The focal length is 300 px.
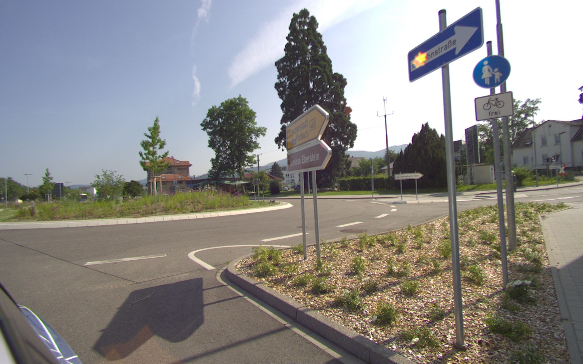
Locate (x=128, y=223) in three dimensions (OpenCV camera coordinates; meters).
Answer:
(-6.61, 1.74, 12.68)

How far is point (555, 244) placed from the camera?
6.52 metres

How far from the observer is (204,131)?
51.8 metres

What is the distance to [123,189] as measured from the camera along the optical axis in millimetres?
29738

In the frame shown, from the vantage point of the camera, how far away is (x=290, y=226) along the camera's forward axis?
10.4 meters

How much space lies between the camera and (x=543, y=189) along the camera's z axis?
96.4ft

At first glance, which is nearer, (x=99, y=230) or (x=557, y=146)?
(x=99, y=230)

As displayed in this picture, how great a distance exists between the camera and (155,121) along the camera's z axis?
22.1 m

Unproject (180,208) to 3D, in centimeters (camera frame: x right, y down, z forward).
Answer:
(-604, 151, 1726)

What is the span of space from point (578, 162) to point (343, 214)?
6028 cm

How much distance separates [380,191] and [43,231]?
3387 cm

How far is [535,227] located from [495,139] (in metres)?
77.7

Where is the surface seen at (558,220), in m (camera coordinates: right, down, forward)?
(9.22, 1.30, 10.30)

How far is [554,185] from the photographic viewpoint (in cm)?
3227

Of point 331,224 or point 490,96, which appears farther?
point 331,224

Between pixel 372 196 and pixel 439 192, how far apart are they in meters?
7.30

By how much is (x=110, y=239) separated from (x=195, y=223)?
3513mm

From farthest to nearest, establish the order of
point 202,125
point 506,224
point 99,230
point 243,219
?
point 202,125 → point 243,219 → point 99,230 → point 506,224

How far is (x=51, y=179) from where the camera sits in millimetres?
54680

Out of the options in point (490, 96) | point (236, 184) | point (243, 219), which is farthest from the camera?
point (236, 184)

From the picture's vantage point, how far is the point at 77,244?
820 centimetres

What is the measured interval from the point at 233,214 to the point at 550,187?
1295 inches

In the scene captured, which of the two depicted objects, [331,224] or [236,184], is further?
[236,184]
